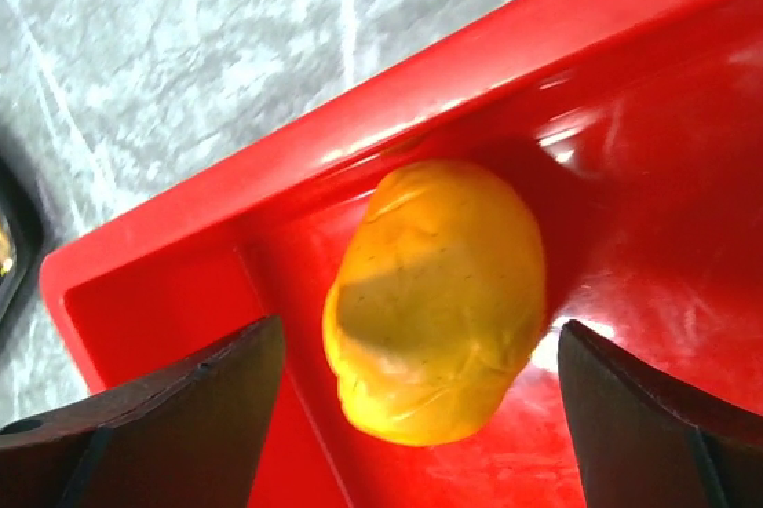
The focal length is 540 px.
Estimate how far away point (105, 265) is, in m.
0.166
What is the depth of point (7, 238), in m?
0.343
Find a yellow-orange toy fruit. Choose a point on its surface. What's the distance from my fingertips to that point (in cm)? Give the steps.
Where the fingertips would meet: pixel (416, 330), depth ≈ 14.9 cm
Yellow-orange toy fruit: pixel (437, 300), depth ≈ 13.9 cm
Ahead = object depth - fingertip depth = 13.9 - 14.9 = -1.0 cm
Right of the fingertips ≈ 0.6 cm
Down from the fingertips ≈ -0.9 cm
Distance = √(ahead² + right² + down²) = √((-1.0)² + 0.6² + (-0.9)²) = 1.5 cm
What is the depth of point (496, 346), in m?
0.141
